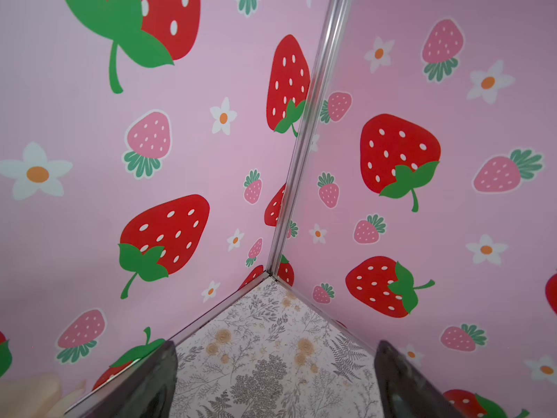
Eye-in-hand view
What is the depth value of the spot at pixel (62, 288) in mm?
~309 mm.
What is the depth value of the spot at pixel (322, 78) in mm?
~562 mm.
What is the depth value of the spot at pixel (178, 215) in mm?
~430 mm.
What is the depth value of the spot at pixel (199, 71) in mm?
~356 mm.
